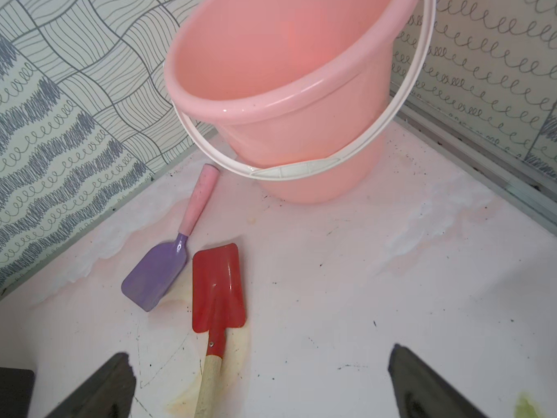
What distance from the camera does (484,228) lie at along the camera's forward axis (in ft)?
0.907

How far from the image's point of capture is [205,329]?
31.2 centimetres

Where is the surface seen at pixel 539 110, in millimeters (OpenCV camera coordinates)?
(254, -90, 290)

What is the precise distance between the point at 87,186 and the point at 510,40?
58.1cm

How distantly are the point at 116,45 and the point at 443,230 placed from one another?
44.4 cm

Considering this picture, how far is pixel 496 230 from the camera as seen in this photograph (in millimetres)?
273

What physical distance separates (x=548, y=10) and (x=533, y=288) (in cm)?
21.0

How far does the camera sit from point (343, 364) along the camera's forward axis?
0.849 ft

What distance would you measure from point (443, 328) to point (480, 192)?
133 mm

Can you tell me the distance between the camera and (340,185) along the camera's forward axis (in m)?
0.309

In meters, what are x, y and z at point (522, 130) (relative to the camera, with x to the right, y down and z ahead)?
(0.262, -0.079, 0.319)

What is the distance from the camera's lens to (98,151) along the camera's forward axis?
0.421 m

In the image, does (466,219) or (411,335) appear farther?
(466,219)

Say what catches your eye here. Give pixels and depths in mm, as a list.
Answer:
- red spade [217, 293]: 316 mm
- purple scoop [157, 275]: 352 mm

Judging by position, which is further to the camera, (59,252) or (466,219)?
(59,252)

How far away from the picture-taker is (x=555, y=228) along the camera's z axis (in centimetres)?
26.3

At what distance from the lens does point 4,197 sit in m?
0.390

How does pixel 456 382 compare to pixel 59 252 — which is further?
pixel 59 252
